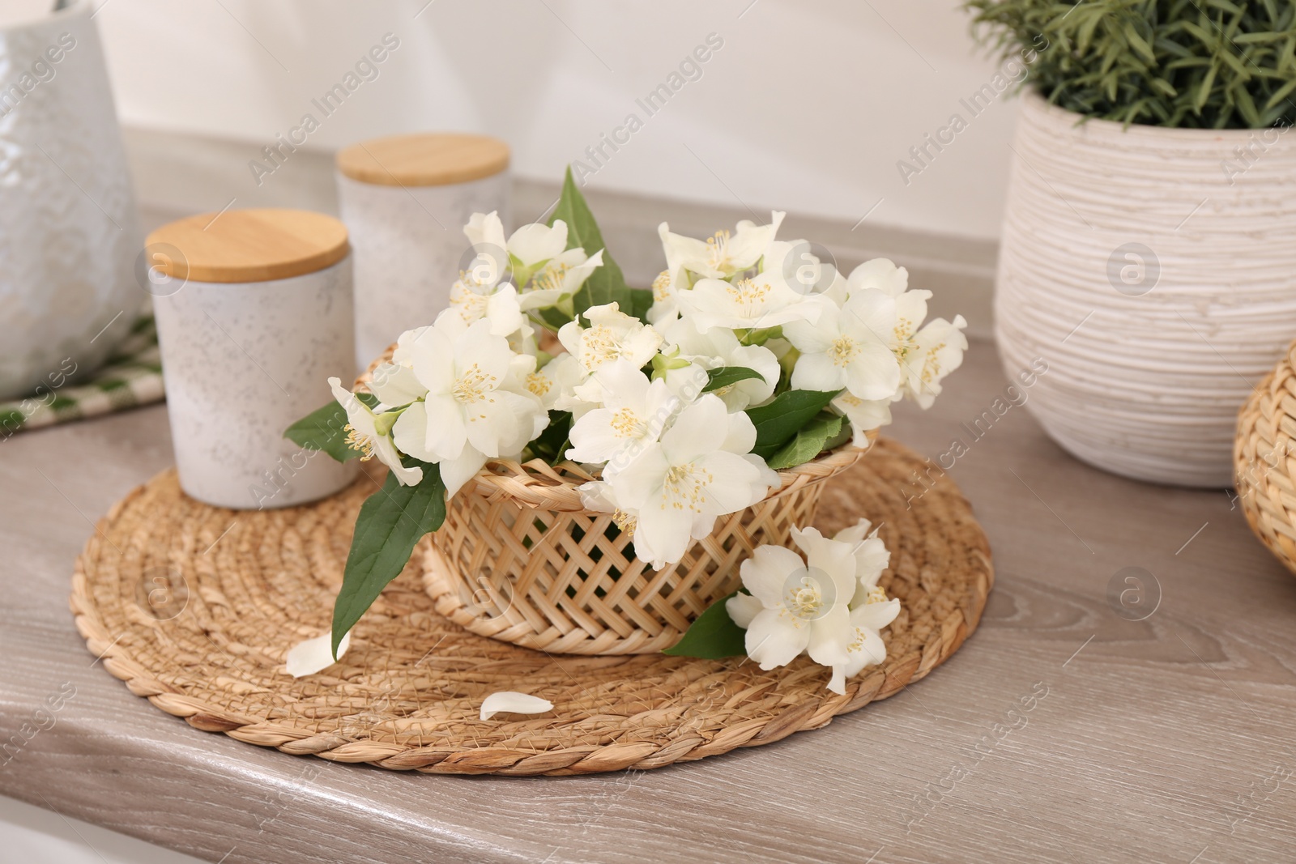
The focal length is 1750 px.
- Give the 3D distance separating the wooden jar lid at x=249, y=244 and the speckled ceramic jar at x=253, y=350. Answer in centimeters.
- 5.0 centimeters
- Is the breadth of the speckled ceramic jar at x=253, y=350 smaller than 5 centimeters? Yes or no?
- No
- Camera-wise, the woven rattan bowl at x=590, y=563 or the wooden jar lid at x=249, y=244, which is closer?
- The woven rattan bowl
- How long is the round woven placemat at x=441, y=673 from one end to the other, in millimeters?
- 370 millimeters
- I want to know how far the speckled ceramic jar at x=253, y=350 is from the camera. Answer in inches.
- 31.8 inches
